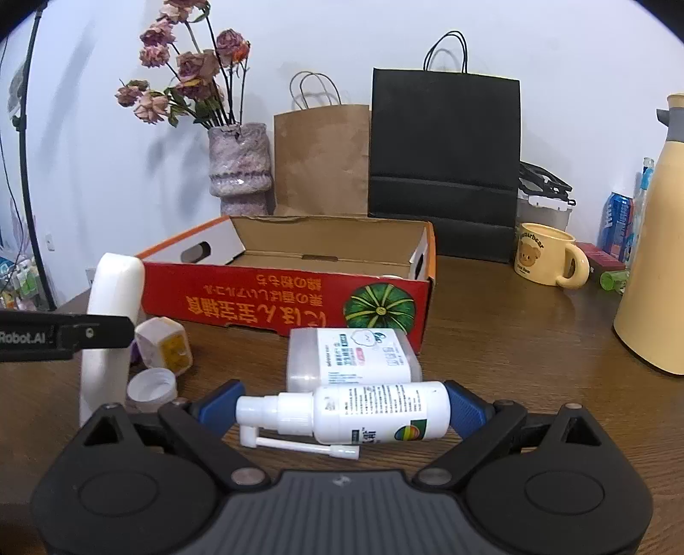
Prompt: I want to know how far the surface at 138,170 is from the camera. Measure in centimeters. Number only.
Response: 74.7

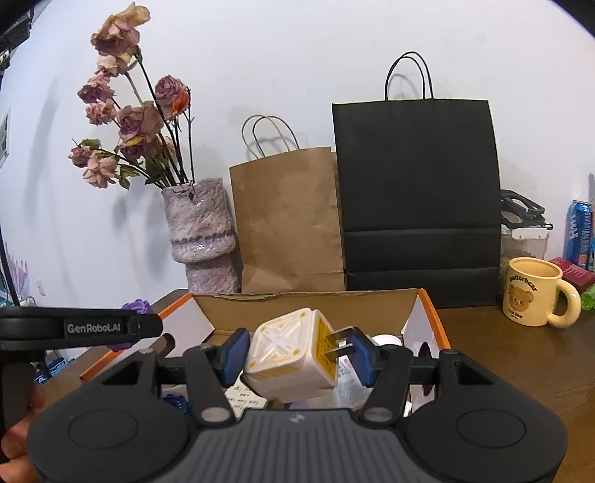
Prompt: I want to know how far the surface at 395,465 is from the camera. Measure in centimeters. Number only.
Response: 3.9

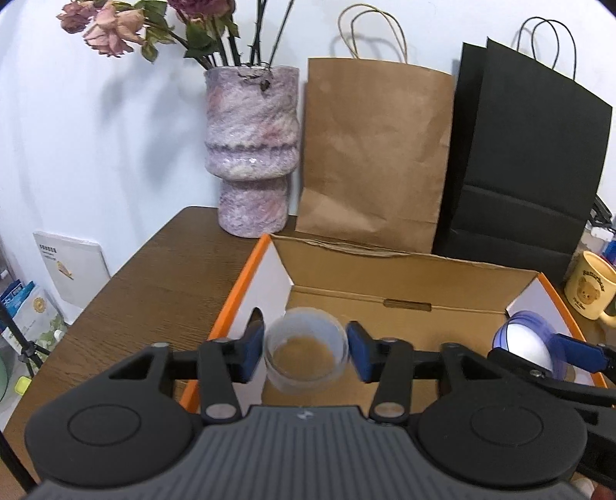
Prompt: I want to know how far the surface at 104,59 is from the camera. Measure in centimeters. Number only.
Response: 37.1

